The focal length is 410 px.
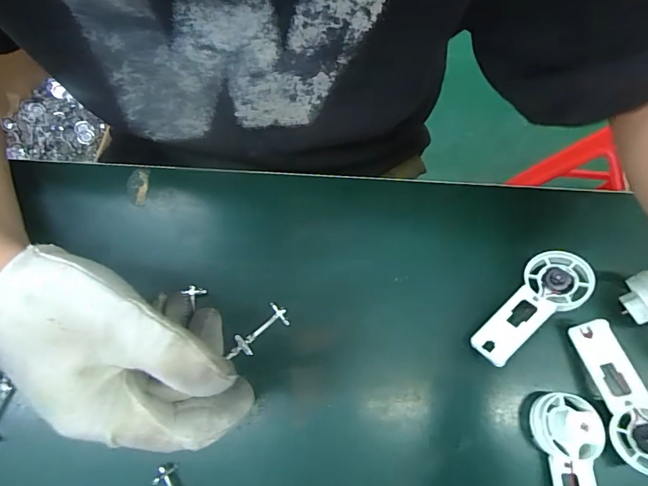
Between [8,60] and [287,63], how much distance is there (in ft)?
3.69

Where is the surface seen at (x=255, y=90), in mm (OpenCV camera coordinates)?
(-60, -131, 339)

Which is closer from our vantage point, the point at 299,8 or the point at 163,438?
the point at 163,438

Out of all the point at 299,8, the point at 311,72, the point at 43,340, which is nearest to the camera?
the point at 43,340

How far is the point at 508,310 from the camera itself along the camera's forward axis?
293mm

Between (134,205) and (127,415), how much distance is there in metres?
0.17

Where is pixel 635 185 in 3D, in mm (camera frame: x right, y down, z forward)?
(186, -36, 259)

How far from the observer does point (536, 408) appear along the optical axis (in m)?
0.29

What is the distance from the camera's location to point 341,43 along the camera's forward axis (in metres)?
0.30

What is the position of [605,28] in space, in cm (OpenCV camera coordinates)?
(14.3, -11.1, 21.5)

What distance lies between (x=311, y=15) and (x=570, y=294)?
0.26 metres

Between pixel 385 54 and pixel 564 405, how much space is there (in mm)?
273

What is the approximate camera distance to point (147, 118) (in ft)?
1.11

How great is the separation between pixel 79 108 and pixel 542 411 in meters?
1.28

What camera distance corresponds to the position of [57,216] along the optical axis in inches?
10.33

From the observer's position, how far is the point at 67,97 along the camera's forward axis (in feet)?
3.63

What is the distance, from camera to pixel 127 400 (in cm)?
18.2

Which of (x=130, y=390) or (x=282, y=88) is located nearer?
(x=130, y=390)

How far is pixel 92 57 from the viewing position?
0.969ft

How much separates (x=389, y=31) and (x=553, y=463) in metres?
0.31

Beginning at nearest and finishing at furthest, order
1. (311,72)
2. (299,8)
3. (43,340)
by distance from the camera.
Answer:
(43,340) → (299,8) → (311,72)

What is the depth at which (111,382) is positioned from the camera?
0.588 ft
